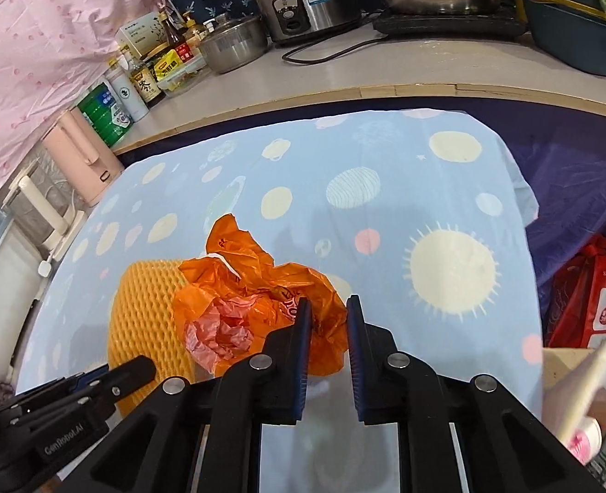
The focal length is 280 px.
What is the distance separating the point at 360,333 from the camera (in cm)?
9.1

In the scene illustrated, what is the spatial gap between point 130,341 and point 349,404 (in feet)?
0.480

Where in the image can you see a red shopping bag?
(599, 290)

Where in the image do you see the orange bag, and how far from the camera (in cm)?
[245, 290], 13.2 cm

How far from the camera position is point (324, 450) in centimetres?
13.2

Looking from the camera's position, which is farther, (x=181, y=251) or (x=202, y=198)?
(x=202, y=198)

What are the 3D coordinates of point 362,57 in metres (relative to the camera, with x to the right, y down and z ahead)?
(0.087, -0.295, 0.368)

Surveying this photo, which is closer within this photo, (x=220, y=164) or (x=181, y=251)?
(x=181, y=251)

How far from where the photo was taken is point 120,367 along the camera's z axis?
0.442ft

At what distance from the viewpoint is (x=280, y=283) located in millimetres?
122

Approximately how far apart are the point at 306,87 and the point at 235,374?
381mm

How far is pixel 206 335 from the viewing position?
0.127 m

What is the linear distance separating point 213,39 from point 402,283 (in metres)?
0.700

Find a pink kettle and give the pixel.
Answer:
(79,148)

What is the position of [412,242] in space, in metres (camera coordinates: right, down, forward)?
(0.076, -0.002, 0.189)

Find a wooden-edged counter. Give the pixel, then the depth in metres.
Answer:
(373, 79), 0.305 metres

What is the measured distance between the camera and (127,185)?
0.454 m

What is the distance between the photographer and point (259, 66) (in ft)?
1.755

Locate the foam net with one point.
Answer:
[143, 309]

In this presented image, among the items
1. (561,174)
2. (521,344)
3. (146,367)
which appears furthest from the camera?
(561,174)

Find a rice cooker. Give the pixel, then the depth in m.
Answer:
(300, 1), 0.448 m

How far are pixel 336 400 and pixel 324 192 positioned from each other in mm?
167

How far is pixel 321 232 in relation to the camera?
0.726ft
